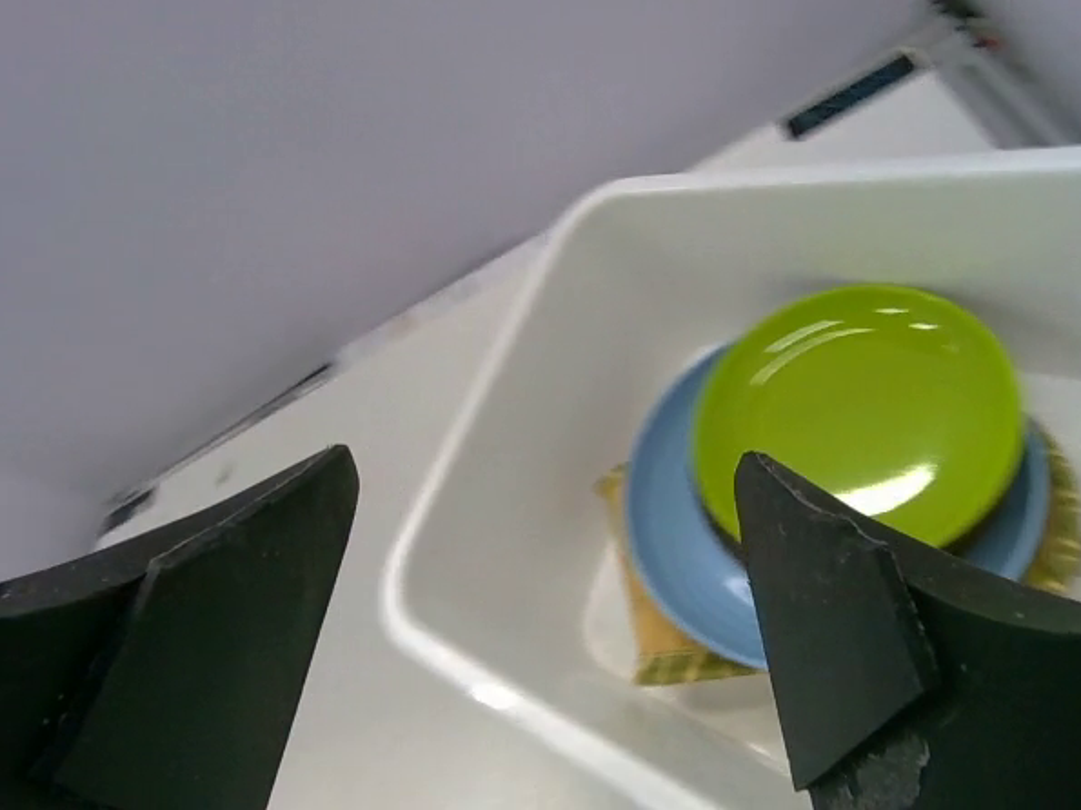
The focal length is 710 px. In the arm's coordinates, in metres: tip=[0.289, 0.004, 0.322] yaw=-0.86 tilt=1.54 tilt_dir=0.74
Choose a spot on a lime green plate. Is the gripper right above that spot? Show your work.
Lime green plate: at (878, 391)
Going straight down, the gripper lands at: (898, 723)
Offset right in the image ≈ 0.047 m, after correcting for the viewing angle (in raw pixels, the point is left of the landing spot)
Offset up in the image ≈ 0.121 m
Image right, in the arm's axes = (cos(yaw), sin(yaw)) = (cos(-0.86), sin(-0.86)) = (0.652, -0.758)
Image up, in the arm's axes = (-sin(yaw), cos(yaw)) = (0.758, 0.652)
Move = offset right × image right + offset up × image up = 0.047 × (0.652, -0.758) + 0.121 × (0.758, 0.652) = (0.122, 0.043) m
New position = tip + move = (0.289, 0.004) + (0.122, 0.043) = (0.411, 0.047) m
Distance to move = √(0.122² + 0.043²) = 0.129 m
Lined up (within 0.02 m)? 0.129 ≥ 0.02, so no
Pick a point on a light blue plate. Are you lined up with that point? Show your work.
Light blue plate: at (693, 578)
Going straight down, the gripper lands at: (898, 723)
Offset right in the image ≈ -0.062 m
Offset up in the image ≈ 0.058 m
Image right, in the arm's axes = (cos(yaw), sin(yaw)) = (cos(-0.86), sin(-0.86)) = (0.652, -0.758)
Image up, in the arm's axes = (-sin(yaw), cos(yaw)) = (0.758, 0.652)
Move = offset right × image right + offset up × image up = -0.062 × (0.652, -0.758) + 0.058 × (0.758, 0.652) = (0.004, 0.085) m
New position = tip + move = (0.289, 0.004) + (0.004, 0.085) = (0.293, 0.089) m
Distance to move = √(0.004² + 0.085²) = 0.085 m
Lined up (within 0.02 m)? 0.085 ≥ 0.02, so no
